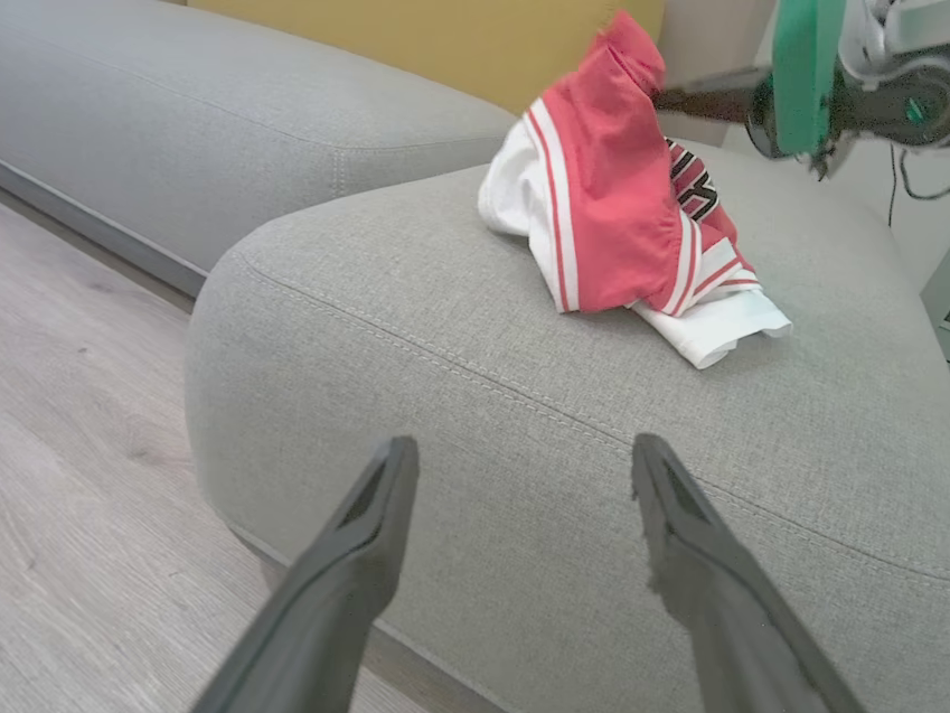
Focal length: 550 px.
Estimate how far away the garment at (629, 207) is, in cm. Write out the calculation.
Actual span: about 12.4 cm
Edge pixels: (534, 254), (705, 171)
Span in the image = sqrt((705 - 534)^2 + (254 - 171)^2) = 190 px
Distance = focal length * actual span / span in the image = 550 * 12.4 / 190 = 35.9 cm
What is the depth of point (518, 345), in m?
0.31
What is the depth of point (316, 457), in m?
0.35
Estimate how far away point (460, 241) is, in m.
0.38
